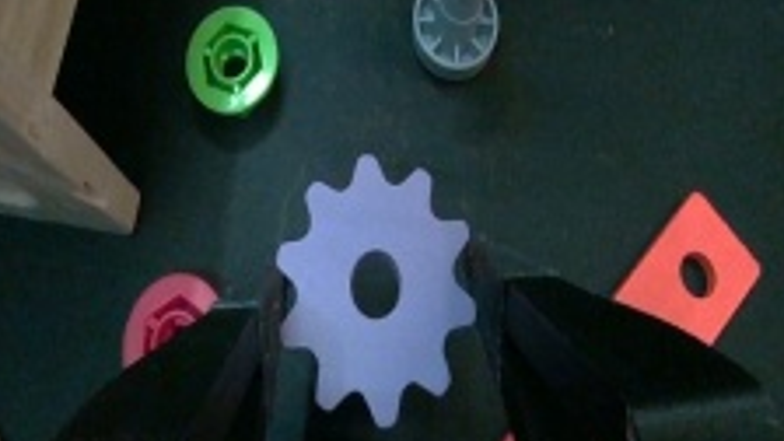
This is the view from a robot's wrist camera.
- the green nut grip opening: 0.034 metres.
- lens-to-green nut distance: 0.213 metres.
